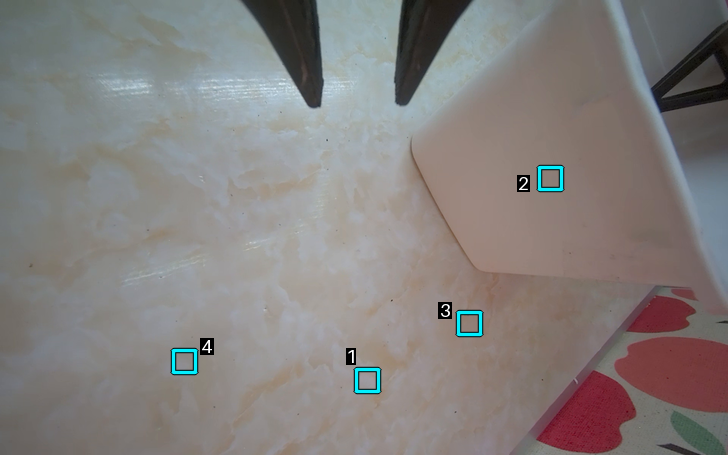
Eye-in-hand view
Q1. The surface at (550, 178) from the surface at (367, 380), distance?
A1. 22 centimetres

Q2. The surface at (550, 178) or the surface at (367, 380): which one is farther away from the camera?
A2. The surface at (367, 380)

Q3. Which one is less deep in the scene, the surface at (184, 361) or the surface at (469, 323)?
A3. The surface at (184, 361)

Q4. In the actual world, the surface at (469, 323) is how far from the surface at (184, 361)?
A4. 28 centimetres

